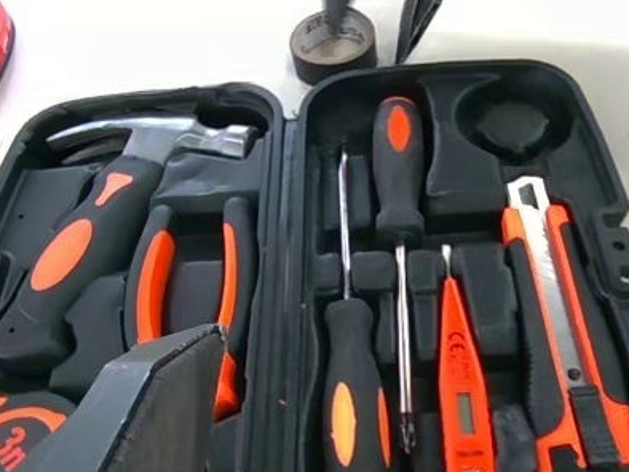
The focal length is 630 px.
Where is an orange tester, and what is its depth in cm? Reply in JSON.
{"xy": [463, 439], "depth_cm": 21.7}
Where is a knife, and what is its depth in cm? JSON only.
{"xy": [567, 362], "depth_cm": 23.4}
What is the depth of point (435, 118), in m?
0.289
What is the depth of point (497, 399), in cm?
23.6
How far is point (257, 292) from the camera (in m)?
0.245
